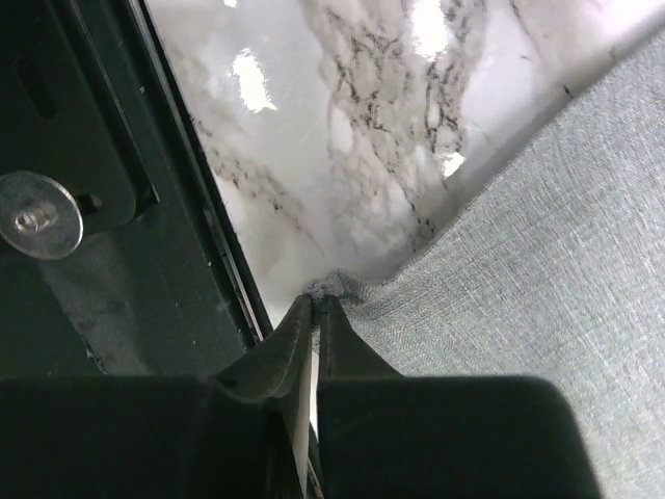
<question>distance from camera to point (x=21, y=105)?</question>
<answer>0.120 meters</answer>
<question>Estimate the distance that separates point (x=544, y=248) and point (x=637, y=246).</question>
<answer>0.032 meters</answer>
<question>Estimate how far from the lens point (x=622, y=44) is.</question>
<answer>0.114 meters</answer>
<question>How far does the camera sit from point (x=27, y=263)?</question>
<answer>0.146 meters</answer>
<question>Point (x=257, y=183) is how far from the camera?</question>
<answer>0.134 meters</answer>
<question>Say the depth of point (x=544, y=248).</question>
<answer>0.140 meters</answer>
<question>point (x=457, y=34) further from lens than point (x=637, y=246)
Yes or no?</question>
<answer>no</answer>
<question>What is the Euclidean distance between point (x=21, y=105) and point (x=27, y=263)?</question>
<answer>0.057 meters</answer>
